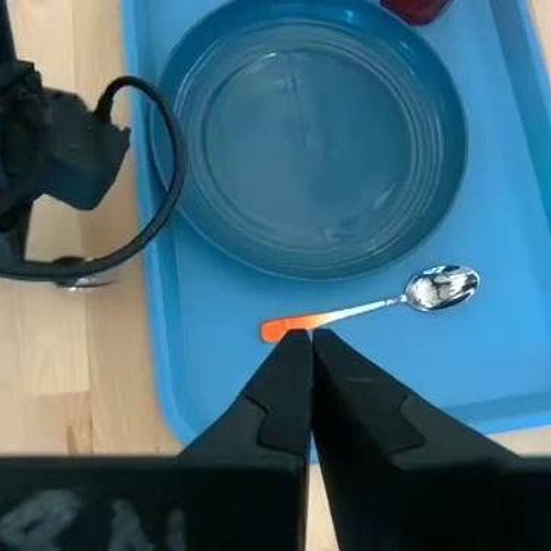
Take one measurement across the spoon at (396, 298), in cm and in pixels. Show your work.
Actual span: about 17.7 cm
Edge pixels: (260, 332), (479, 278)
Span in pixels = sqrt((479 - 260)^2 + (332 - 278)^2) = 226 px
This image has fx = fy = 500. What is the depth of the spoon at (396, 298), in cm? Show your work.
Distance = focal length * actual span / span in pixels = 500 * 17.7 / 226 = 39.2 cm
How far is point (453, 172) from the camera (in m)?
0.394
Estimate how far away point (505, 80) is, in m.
0.443
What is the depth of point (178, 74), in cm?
39.2
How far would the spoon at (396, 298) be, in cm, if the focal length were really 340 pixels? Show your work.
Distance = focal length * actual span / span in pixels = 340 * 17.7 / 226 = 26.6 cm
